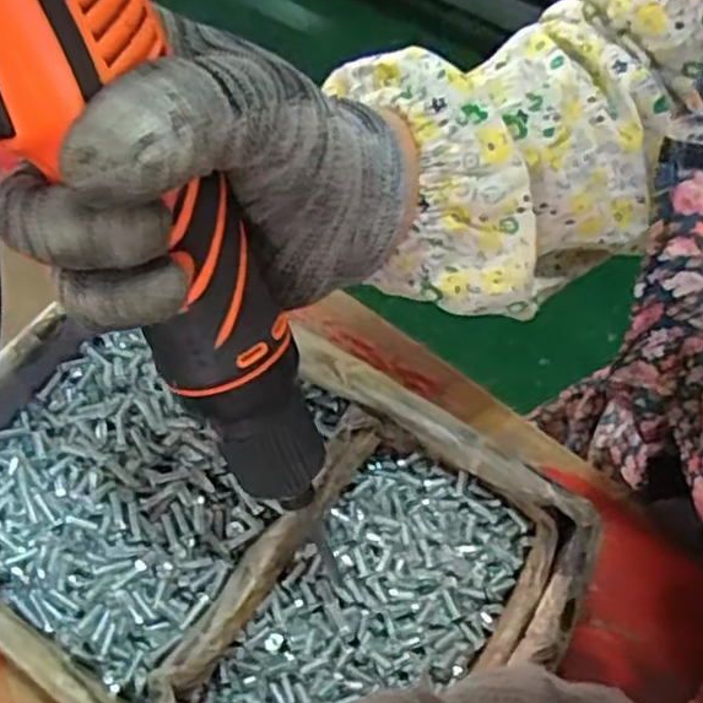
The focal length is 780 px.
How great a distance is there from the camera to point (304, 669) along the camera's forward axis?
293 mm

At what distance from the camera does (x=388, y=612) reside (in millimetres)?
307

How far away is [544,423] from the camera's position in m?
0.507

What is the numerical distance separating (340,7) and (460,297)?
1728 millimetres

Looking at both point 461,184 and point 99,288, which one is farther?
point 461,184

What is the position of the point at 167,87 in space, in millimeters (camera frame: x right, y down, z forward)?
(-39, -55, 168)

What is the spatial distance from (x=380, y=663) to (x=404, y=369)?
0.513ft

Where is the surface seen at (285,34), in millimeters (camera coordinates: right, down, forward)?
(-151, -707, 1807)

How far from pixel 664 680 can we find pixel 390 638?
11.9 centimetres

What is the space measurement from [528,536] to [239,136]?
21.6cm

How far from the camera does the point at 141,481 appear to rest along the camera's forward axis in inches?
12.98

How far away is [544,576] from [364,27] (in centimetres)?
175.6

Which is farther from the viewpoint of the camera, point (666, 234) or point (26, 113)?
point (666, 234)

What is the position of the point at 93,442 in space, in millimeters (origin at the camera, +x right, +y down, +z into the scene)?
(-112, 40, 331)

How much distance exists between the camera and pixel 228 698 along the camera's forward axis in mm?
290

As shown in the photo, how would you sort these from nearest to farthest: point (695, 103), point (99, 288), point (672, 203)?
1. point (99, 288)
2. point (695, 103)
3. point (672, 203)

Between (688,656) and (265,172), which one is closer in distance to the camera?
(265,172)

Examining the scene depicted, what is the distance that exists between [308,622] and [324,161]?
0.186 meters

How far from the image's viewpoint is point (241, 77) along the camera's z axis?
0.181 metres

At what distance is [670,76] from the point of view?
1.023ft

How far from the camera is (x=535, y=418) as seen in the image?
50.8cm

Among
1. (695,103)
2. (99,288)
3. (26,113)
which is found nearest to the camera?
(26,113)

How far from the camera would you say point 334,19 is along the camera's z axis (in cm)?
182.0
